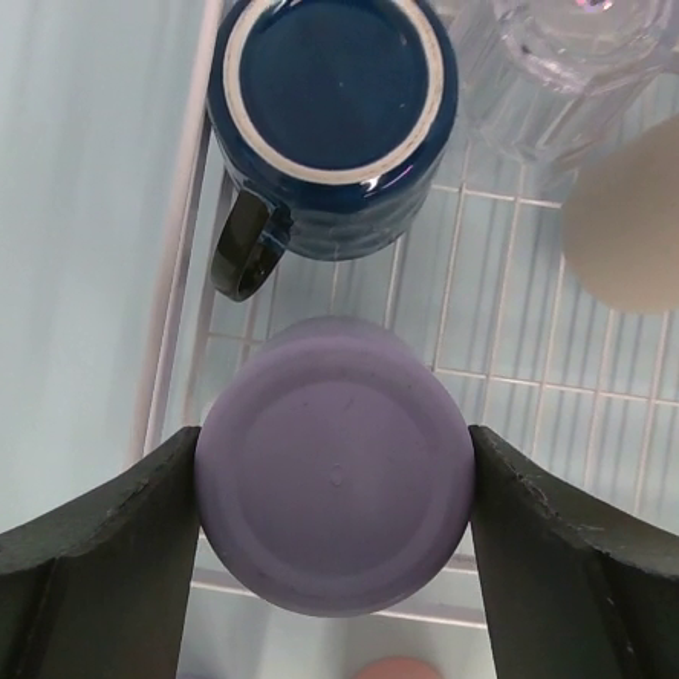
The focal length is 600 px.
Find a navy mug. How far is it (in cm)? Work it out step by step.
Pixel: (334, 92)
Edges: (222, 150), (442, 150)
Span in the image = 442 - 222 = 220 px
Real span ≈ 7.2 cm
Depth = focal length * real span / span in the image = 600 * 7.2 / 220 = 19.6 cm
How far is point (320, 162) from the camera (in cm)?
18.9
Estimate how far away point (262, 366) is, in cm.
12.2
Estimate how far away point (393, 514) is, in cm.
12.2
